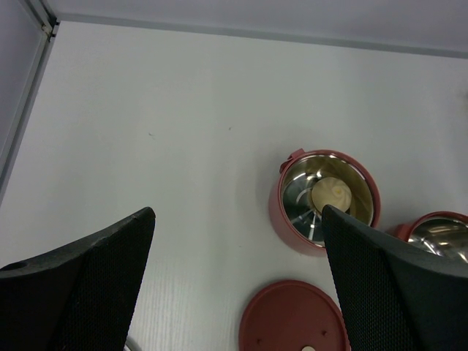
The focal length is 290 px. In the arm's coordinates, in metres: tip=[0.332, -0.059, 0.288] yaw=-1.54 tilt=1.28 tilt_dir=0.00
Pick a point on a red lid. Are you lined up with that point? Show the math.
Red lid: at (291, 316)
Spot straight below the gripper: (219, 265)
Offset right in the image ≈ 0.097 m
Offset up in the image ≈ -0.066 m
Image right, in the arm's axes = (cos(yaw), sin(yaw)) = (cos(-1.54), sin(-1.54)) = (0.031, -1.000)
Image up, in the arm's axes = (-sin(yaw), cos(yaw)) = (1.000, 0.031)
Move = offset right * image right + offset up * image up = 0.097 * (0.031, -1.000) + (-0.066) * (1.000, 0.031) = (-0.063, -0.099) m
New position = tip + move = (0.332, -0.059) + (-0.063, -0.099) = (0.269, -0.158) m
Distance to move = sqrt((-0.063)^2 + (-0.099)^2) = 0.117 m
Lined up (within 0.02 m)? 0.117 >= 0.02, so no
